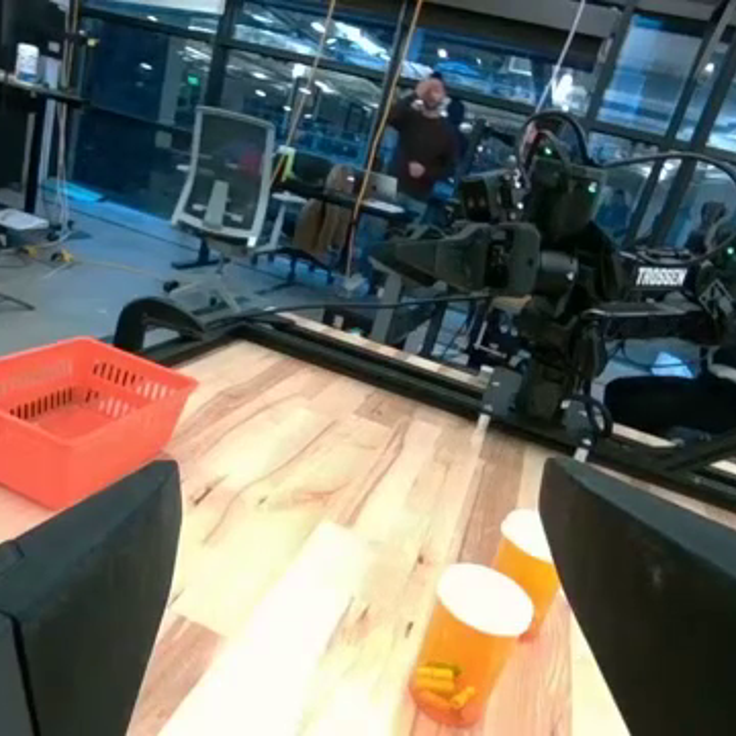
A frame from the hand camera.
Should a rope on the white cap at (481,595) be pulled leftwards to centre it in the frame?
Yes.
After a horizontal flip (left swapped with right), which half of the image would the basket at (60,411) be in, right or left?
Right.
